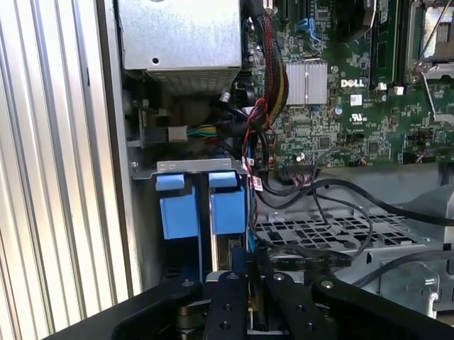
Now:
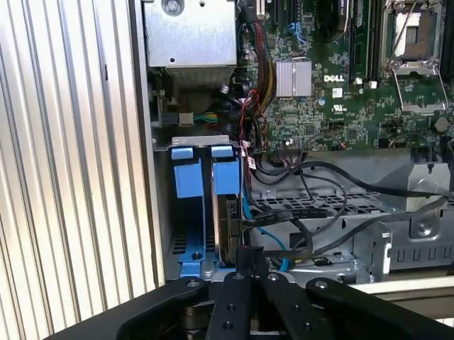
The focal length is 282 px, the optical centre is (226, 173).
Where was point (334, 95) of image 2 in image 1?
[352, 103]
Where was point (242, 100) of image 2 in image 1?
[247, 110]
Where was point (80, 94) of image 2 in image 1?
[58, 102]
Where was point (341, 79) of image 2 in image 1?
[361, 84]
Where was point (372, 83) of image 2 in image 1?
[398, 89]
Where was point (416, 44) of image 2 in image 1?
[447, 44]
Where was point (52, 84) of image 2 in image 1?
[24, 91]
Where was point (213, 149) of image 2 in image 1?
[210, 176]
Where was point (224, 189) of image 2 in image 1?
[225, 227]
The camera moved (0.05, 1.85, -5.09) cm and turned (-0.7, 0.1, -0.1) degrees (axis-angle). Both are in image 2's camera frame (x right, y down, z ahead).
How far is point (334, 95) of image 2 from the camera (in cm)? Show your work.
Match in image 1: (352, 103)
Lens distortion: small
With the camera's turn undone = (352, 103) rotated by (0.7, -0.1, 0.1) degrees = (352, 100)
Shift in x = 352 - 334 = 18 px
Pixels from centre = 352 - 226 = 126 px
Depth = (focal length · move right - pixels from centre · move ahead) / shift = (282 · 0.05 - 126 · (-5.09)) / 18 = (14.1 - (-641.34)) / 18 = 655.44 / 18 = 36.4 cm
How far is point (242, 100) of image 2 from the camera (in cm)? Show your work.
Match in image 1: (247, 110)
Lens distortion: small
With the camera's turn undone = (247, 110) rotated by (0.7, -0.1, 0.1) degrees = (247, 106)
Shift in y = 106 - 100 = 6 px, too small to triangulate
Depth ≈ 31.1 cm
